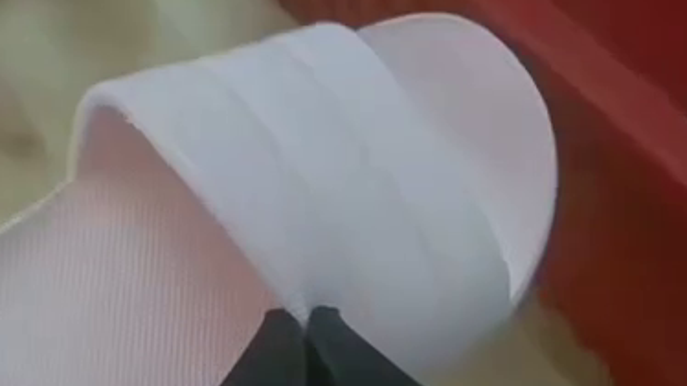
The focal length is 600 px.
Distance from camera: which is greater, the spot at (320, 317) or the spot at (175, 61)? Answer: spot at (175, 61)
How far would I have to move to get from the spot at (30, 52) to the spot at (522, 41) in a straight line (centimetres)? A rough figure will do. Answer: 43
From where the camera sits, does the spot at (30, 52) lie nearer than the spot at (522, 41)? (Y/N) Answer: N.
